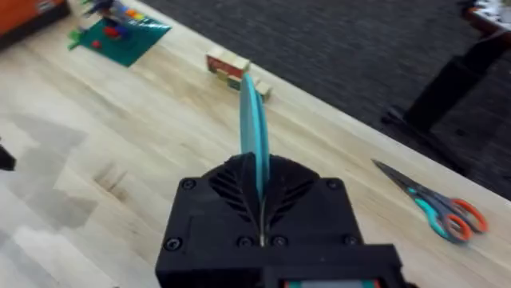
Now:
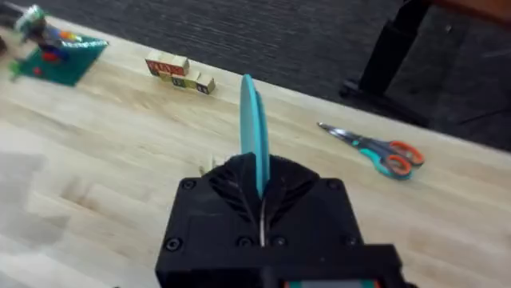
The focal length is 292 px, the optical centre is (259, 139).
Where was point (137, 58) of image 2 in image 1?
[198, 51]
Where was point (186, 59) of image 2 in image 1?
[248, 62]
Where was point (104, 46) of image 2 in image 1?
[167, 31]
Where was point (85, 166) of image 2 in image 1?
[123, 152]
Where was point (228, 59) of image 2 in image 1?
[274, 61]
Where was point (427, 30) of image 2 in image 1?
[489, 70]
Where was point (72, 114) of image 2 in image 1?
[120, 94]
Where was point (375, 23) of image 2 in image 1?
[433, 53]
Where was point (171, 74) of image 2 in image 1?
[228, 75]
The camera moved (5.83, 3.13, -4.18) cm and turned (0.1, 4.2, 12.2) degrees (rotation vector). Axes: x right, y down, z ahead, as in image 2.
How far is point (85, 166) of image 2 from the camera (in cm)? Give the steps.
Same point in image 1: (123, 152)
Lens distortion: small
Corrected for the turn = (123, 152) rotated by (-0.1, -4.2, -12.2) degrees = (102, 185)
Disparity in y = 185 − 166 = 19 px
Pixels from centre = 185 − 139 = 46 px
Depth = (focal length × move down − pixels from centre × move ahead) / disparity = (292 × 3.13 − 46 × (-4.18)) / 19 = (913.96 − (-192.28)) / 19 = 1106.24 / 19 = 58.2 cm
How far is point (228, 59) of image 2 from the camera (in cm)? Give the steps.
Same point in image 1: (274, 61)
Lens distortion: small
Corrected for the turn = (274, 61) rotated by (-0.1, -4.2, -12.2) degrees = (236, 62)
Disparity in x = 236 − 228 = 8 px, too small to triangulate
Estimated depth ≈ 203.4 cm
